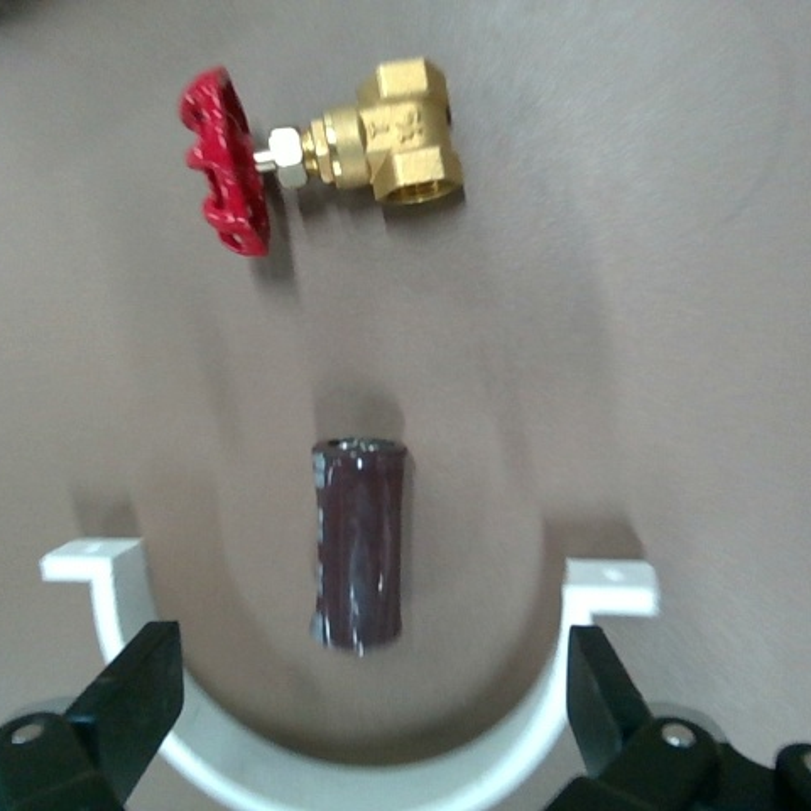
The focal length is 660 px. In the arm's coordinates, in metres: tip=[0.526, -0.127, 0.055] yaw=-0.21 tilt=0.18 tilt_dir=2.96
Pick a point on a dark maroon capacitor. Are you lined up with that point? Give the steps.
Dark maroon capacitor: pixel (362, 541)
Where the gripper would land: (417, 580)
Offset right in the picture ≈ -0.012 m
Offset up in the picture ≈ 0.020 m
Picture right, in the arm's axes = (cos(yaw), sin(yaw)) = (cos(-0.21), sin(-0.21)) = (0.978, -0.208)
Picture up, in the arm's axes = (-sin(yaw), cos(yaw)) = (0.208, 0.978)
Move = offset right × picture right + offset up × picture up = -0.012 × (0.978, -0.208) + 0.020 × (0.208, 0.978) = (-0.008, 0.022) m
Target = tip + move = (0.526, -0.127) + (-0.008, 0.022) = (0.518, -0.105) m
Length of the move = √((-0.008)² + 0.022²) = 0.023 m
Lined up (within 0.02 m)? 0.023 ≥ 0.02, so no
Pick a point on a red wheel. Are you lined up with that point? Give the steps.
Red wheel: pixel (223, 159)
Where the gripper would land: (417, 580)
Offset right in the picture ≈ -0.041 m
Offset up in the picture ≈ 0.128 m
Picture right, in the arm's axes = (cos(yaw), sin(yaw)) = (cos(-0.21), sin(-0.21)) = (0.978, -0.208)
Picture up, in the arm's axes = (-sin(yaw), cos(yaw)) = (0.208, 0.978)
Move = offset right × picture right + offset up × picture up = -0.041 × (0.978, -0.208) + 0.128 × (0.208, 0.978) = (-0.013, 0.134) m
Target = tip + move = (0.526, -0.127) + (-0.013, 0.134) = (0.513, 0.007) m
Length of the move = √((-0.013)² + 0.134²) = 0.135 m
Lined up (within 0.02 m)? 0.135 ≥ 0.02, so no
